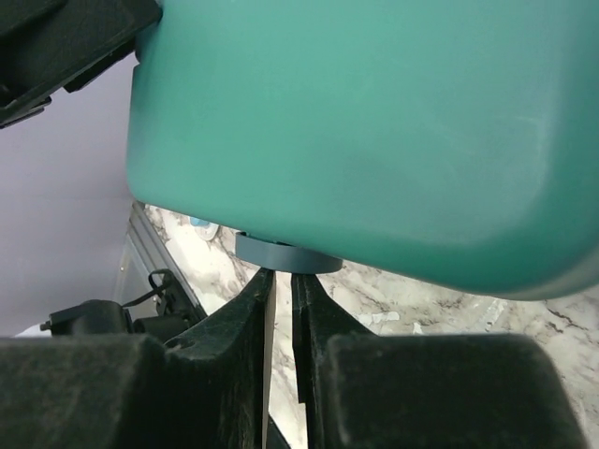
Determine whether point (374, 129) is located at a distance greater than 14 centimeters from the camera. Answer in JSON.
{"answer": false}

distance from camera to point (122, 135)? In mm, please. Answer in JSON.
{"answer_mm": 563}

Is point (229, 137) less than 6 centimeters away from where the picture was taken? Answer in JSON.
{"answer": false}

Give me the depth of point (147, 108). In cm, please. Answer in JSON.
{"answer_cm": 17.0}

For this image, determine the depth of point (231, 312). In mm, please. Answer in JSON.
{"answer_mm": 94}

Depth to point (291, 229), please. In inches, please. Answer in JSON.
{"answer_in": 4.0}

